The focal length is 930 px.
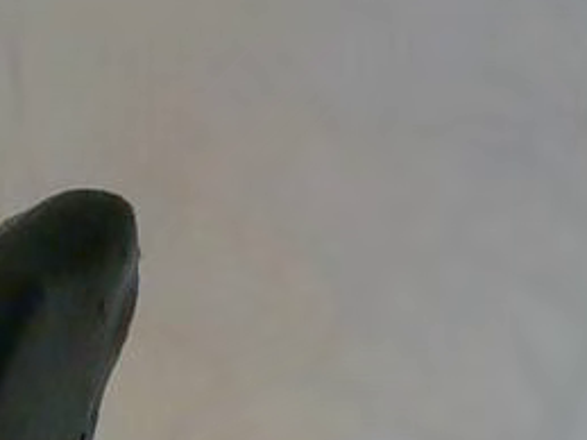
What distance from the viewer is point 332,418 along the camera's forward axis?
1.402 feet

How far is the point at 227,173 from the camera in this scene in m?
0.551

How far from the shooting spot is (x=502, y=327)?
46.0 cm

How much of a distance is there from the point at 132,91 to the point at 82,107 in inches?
1.33

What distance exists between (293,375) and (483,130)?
0.704ft

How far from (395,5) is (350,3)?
34 mm

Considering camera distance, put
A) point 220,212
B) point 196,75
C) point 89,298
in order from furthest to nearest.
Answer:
point 196,75
point 220,212
point 89,298

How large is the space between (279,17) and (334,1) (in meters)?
0.045

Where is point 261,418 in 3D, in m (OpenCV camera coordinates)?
(-0.014, 0.089, 0.429)

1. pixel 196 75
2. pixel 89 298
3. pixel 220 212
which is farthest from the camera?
pixel 196 75

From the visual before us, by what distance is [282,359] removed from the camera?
0.452 meters

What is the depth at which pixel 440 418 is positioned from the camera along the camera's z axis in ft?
1.393

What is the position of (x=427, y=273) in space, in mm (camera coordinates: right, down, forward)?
(70, 28, 488)

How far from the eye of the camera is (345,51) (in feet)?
2.097

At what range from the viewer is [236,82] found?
618mm

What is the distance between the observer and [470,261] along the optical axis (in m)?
0.492

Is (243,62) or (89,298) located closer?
(89,298)

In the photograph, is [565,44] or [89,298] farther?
[565,44]

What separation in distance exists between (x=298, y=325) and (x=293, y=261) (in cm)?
4.3

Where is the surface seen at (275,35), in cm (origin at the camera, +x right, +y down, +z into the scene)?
(-1.2, -13.2, 65.7)

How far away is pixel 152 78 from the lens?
0.624m

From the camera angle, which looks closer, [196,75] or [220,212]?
[220,212]

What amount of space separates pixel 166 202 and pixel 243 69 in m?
0.136
